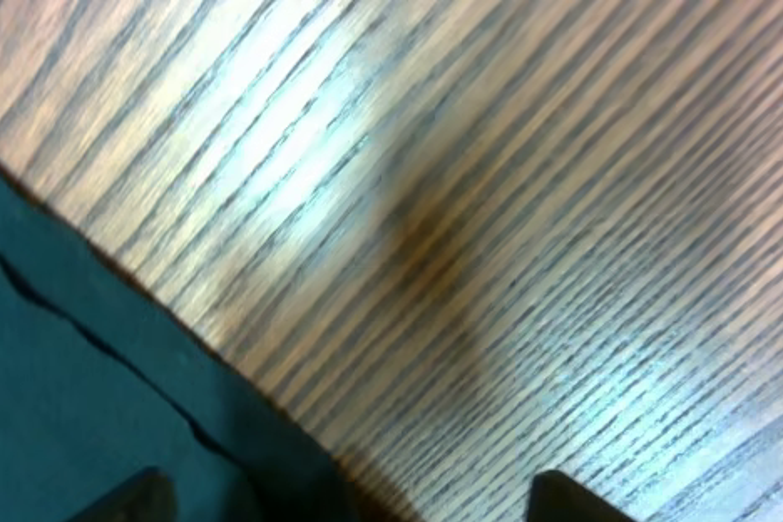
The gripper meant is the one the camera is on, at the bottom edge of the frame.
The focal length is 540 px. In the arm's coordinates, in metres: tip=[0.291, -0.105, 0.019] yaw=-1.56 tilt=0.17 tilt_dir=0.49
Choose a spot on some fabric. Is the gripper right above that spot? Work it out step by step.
Fabric: at (17, 383)
Where the gripper would land: (360, 418)
Error right in the image ≈ -0.083 m
Error up in the image ≈ 0.004 m
Image right, in the arm's axes = (cos(yaw), sin(yaw)) = (cos(-1.56), sin(-1.56)) = (0.011, -1.000)
Image up, in the arm's axes = (-sin(yaw), cos(yaw)) = (1.000, 0.011)
Move = error right * image right + error up * image up = -0.083 * (0.011, -1.000) + 0.004 * (1.000, 0.011) = (0.003, 0.083) m
New position = tip + move = (0.291, -0.105) + (0.003, 0.083) = (0.294, -0.022) m
Distance to move = sqrt(0.003^2 + 0.083^2) = 0.083 m
Lined up (within 0.02 m)? 0.083 >= 0.02, so no
